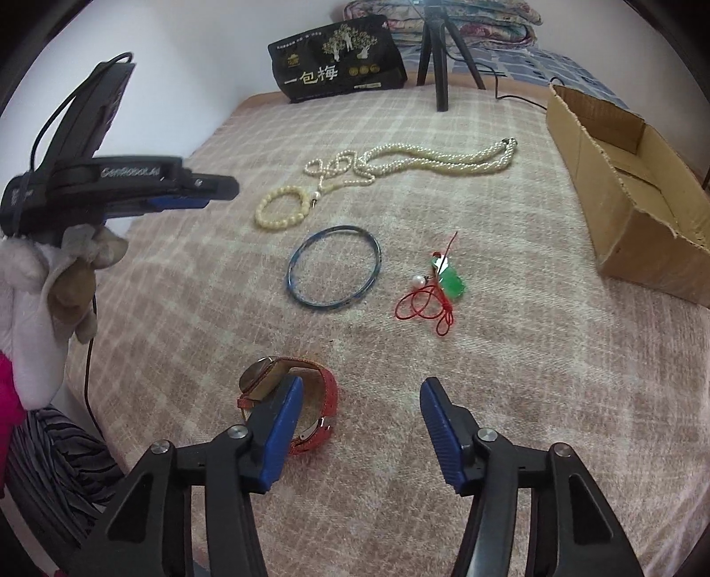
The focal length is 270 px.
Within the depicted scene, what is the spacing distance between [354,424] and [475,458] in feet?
0.270

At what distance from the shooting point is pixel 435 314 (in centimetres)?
15.5

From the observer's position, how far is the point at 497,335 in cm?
14.0

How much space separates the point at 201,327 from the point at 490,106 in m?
0.436

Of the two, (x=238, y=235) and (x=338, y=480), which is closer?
(x=338, y=480)

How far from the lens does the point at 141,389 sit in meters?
0.187

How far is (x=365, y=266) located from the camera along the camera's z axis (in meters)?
0.183

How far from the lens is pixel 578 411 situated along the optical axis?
106mm

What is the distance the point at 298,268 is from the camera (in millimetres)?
198

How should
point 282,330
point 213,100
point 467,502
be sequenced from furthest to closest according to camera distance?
point 213,100 → point 282,330 → point 467,502

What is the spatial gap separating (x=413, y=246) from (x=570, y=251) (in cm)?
11.9

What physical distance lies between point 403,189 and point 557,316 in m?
0.154

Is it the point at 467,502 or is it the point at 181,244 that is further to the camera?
the point at 181,244

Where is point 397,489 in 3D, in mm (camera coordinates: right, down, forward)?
(21, 93, 117)

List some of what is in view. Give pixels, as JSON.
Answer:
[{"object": "tripod", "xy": [438, 57]}, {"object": "blue bangle", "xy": [289, 271]}, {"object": "pale glove", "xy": [65, 276]}, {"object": "black printed bag", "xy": [338, 57]}, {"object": "red-strapped watch", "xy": [325, 387]}, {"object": "pearl necklace", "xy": [434, 160]}]

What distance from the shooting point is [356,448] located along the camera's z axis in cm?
13.2

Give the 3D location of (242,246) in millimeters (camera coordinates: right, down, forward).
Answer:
(-104, -56, 228)

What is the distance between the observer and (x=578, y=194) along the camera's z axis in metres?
0.164
